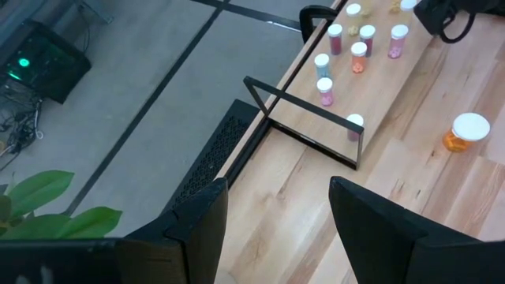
what is distance of the orange bottle @ (470, 129) to the camera
Give it in centimetres. Tell me briefly.
=> The orange bottle @ (470, 129) lies at roughly 39 cm from the camera.
Would a 2 cm slot accommodate the orange bottle @ (470, 129) widthwise? Write 1 for yes and 0 for no.
=> 0
